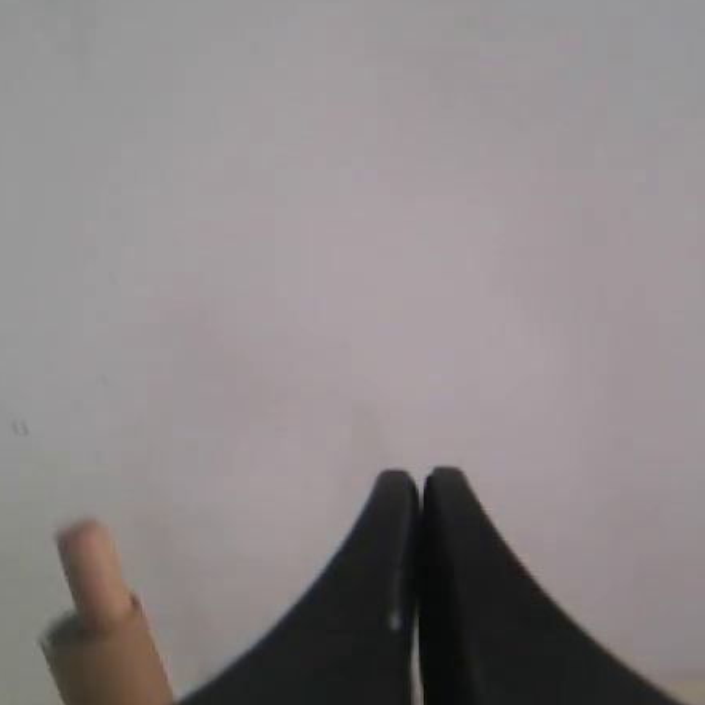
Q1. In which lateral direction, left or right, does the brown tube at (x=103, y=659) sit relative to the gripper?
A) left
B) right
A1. A

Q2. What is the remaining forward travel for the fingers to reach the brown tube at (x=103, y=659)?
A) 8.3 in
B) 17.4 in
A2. A

